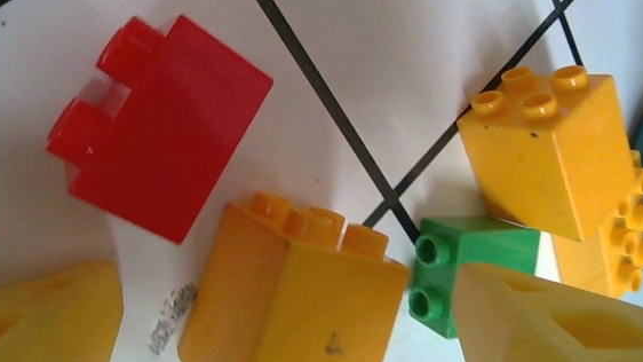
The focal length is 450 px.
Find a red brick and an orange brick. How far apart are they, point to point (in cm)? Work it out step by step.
Red brick: at (164, 141), depth ~ 8.0 cm
Orange brick: at (304, 322), depth ~ 8.6 cm
Gap across the image ~ 4.3 cm
Depth gap = 8.6 - 8.0 = 0.6 cm
Total distance = sqrt(gap across the image**2 + depth gap**2) = sqrt(4.3**2 + 0.6**2) = 4.3 cm
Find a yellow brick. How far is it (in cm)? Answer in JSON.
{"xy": [546, 146], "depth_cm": 12.1}
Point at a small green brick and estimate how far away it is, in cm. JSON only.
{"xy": [479, 244], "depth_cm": 13.2}
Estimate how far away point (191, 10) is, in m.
0.10
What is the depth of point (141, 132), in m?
0.08
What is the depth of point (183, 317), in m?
0.11
